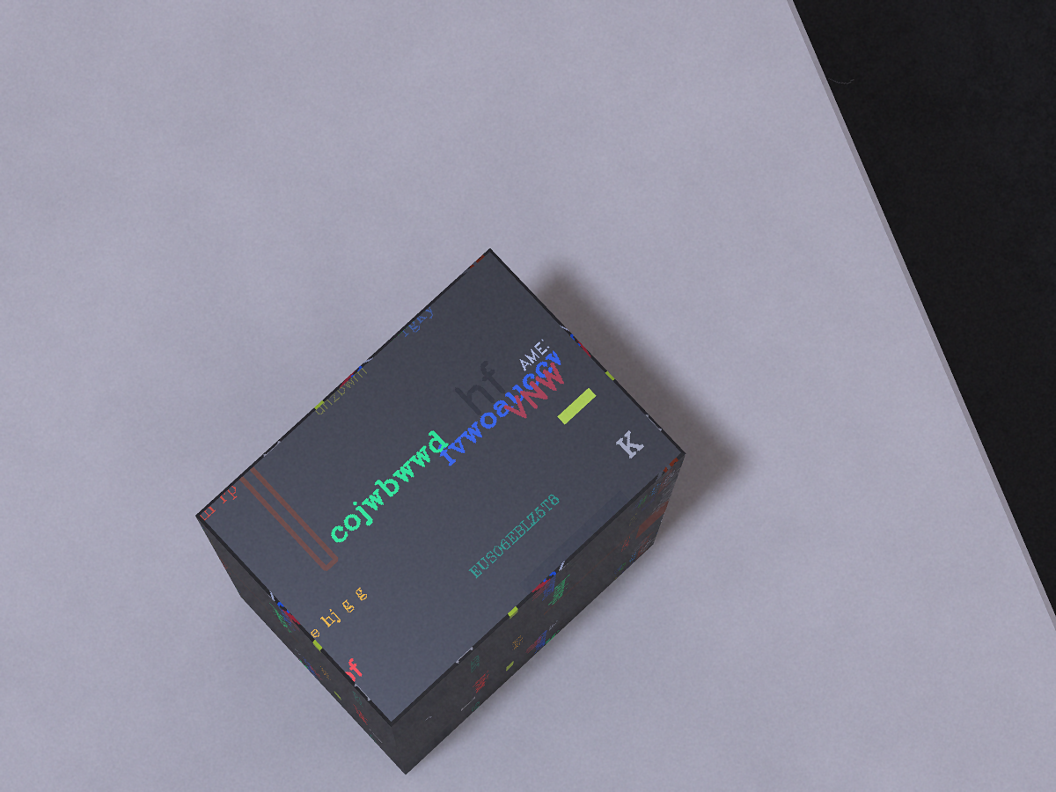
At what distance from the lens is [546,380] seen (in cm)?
79.7

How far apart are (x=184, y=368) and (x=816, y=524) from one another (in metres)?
0.180

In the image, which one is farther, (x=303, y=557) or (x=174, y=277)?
(x=174, y=277)

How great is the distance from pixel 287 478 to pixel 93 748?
0.173m

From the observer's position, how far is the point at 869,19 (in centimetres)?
171.3

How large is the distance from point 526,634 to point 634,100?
17.9 cm

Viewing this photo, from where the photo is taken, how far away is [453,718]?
0.903 metres

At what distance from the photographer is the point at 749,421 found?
95.3 centimetres

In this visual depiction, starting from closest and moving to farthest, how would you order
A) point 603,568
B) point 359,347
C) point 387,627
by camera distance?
point 387,627 → point 603,568 → point 359,347

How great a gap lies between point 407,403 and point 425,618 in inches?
1.97

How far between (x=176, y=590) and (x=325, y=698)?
0.166 ft

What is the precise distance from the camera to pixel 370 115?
0.968 m

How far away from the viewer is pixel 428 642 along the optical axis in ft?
2.579

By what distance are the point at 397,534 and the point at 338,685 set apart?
0.076 meters

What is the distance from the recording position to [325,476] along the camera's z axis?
79.3 centimetres

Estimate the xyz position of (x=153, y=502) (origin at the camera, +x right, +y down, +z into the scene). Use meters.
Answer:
(-0.103, 0.029, 0.947)

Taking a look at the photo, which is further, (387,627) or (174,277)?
(174,277)

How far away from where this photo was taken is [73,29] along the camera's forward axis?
38.23 inches

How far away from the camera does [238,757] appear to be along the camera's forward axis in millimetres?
935

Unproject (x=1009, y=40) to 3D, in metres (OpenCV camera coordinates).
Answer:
(0.239, -0.177, 1.712)

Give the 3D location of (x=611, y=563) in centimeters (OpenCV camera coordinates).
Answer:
(2.1, 4.3, 88.8)

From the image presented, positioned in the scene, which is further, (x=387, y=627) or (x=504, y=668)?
(x=504, y=668)

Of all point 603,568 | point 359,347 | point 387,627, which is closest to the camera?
point 387,627
